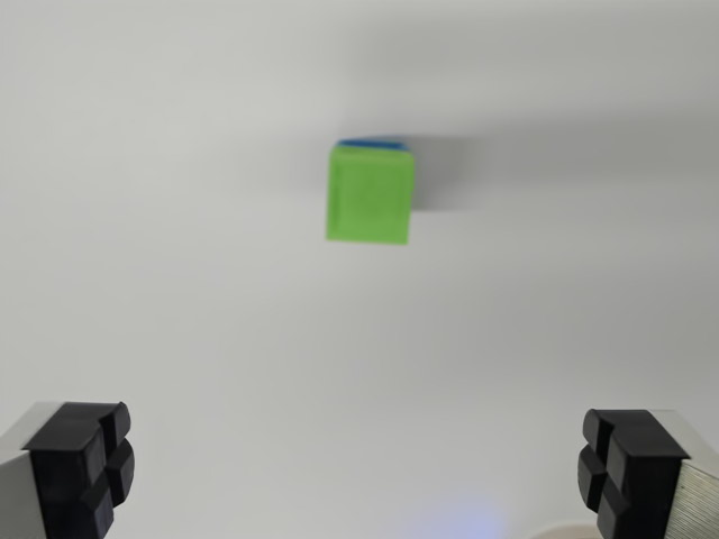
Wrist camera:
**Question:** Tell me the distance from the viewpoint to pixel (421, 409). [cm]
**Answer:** 52.0 centimetres

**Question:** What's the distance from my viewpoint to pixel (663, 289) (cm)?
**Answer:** 48.6 centimetres

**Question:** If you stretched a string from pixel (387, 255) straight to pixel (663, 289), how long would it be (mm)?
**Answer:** 237 millimetres

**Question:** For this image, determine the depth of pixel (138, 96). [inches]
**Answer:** 17.4 inches

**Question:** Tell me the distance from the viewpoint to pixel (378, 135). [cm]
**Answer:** 45.0 centimetres

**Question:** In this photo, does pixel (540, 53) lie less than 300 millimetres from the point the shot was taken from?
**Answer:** no

